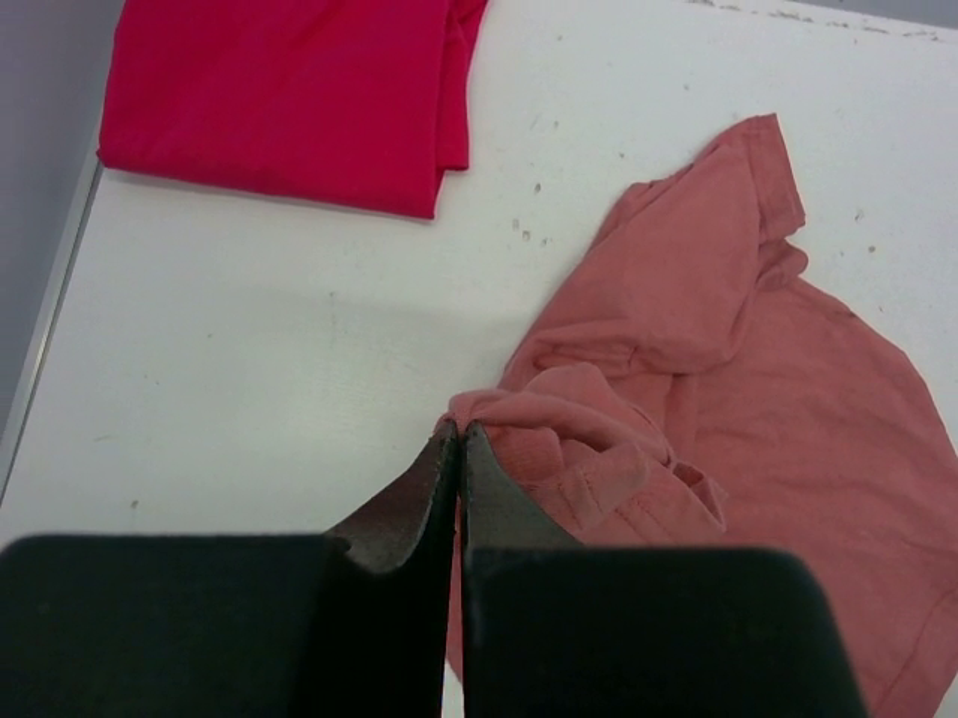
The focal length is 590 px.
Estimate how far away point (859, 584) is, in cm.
38.6
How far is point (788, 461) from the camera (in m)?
0.399
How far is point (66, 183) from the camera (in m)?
0.416
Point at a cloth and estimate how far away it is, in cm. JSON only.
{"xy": [331, 100], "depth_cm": 40.2}
